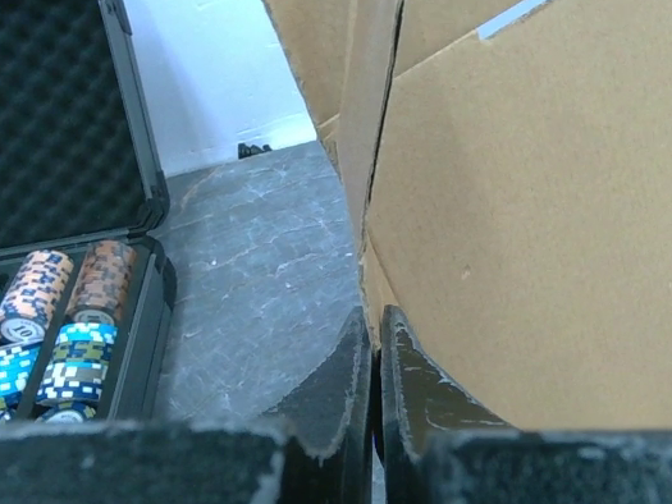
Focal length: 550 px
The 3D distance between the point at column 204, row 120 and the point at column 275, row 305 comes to 26.3 cm.
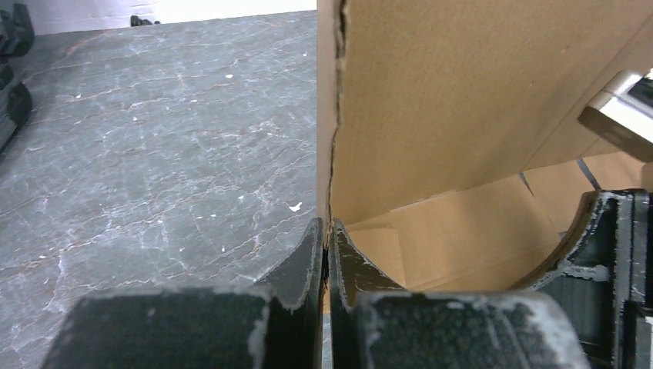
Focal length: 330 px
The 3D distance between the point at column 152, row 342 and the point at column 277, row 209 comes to 23.8 cm.
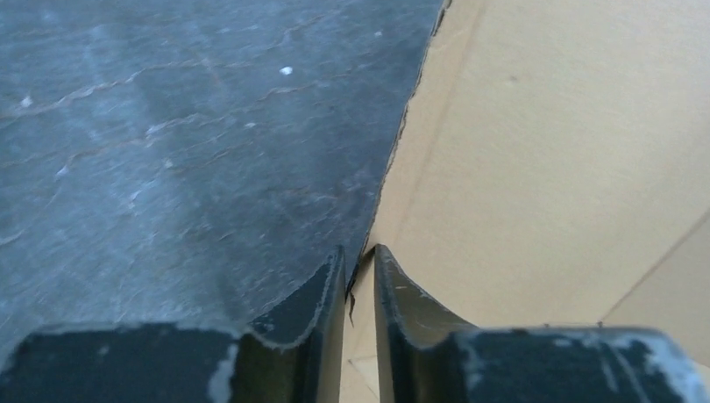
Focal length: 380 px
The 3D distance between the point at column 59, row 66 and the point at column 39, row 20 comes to 3.1 cm.
